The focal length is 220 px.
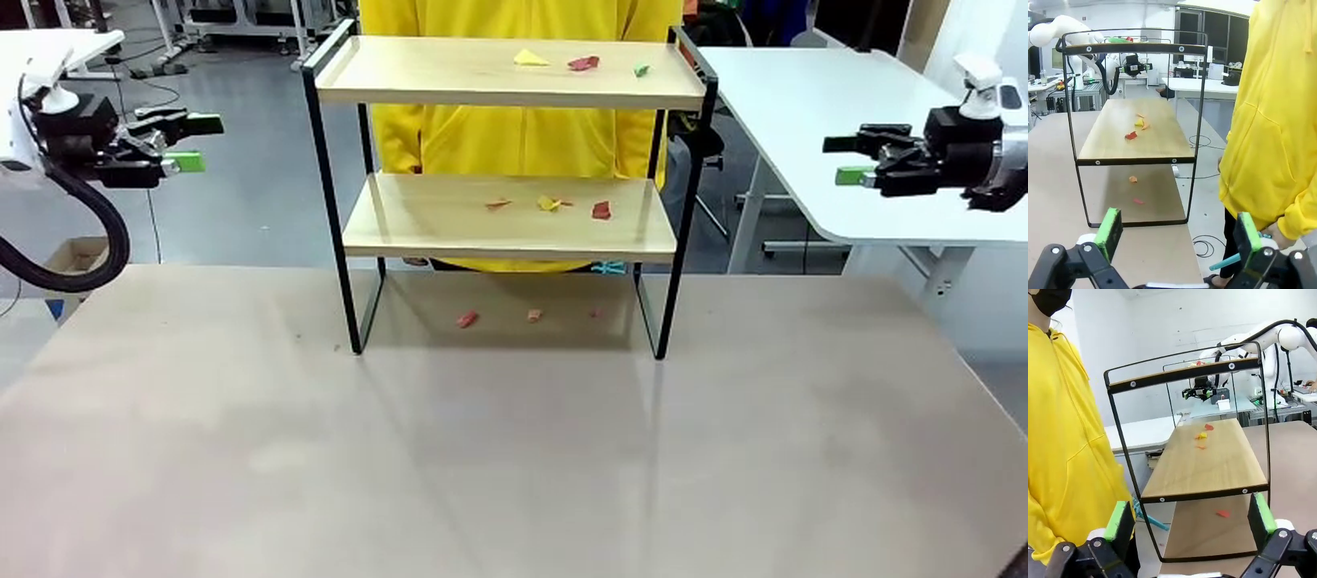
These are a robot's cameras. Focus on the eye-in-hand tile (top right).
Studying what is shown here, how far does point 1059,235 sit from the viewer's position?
1.280 feet

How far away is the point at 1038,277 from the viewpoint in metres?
0.066

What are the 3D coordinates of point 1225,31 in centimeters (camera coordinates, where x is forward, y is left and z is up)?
(343.2, -94.7, 198.3)

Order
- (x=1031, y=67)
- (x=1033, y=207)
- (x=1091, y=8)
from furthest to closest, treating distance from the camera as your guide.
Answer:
1. (x=1091, y=8)
2. (x=1031, y=67)
3. (x=1033, y=207)

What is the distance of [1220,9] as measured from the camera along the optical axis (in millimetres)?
3255

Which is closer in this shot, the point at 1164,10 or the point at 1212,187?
the point at 1212,187

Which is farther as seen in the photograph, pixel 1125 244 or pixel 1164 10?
pixel 1164 10

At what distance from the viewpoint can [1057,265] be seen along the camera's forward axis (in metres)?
0.076

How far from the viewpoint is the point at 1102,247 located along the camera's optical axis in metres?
0.098

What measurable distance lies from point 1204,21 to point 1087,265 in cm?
395.0

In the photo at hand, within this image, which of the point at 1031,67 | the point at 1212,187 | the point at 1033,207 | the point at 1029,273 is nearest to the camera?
the point at 1029,273

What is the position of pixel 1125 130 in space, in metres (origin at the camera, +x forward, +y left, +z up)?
(0.454, 0.099, 0.030)

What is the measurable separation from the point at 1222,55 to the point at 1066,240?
3.830 m

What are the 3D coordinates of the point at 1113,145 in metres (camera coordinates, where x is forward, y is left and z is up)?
(0.392, 0.107, -0.001)

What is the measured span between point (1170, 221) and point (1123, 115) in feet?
0.941

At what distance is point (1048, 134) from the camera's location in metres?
0.949

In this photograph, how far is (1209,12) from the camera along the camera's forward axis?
10.816ft

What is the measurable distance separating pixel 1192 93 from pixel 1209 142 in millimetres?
1090

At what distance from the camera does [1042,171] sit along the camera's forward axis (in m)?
0.643

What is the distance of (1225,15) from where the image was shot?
10.894ft

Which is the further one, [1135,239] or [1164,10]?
[1164,10]

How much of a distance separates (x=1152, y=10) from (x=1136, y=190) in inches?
149.07

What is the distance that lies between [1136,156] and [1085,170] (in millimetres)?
349
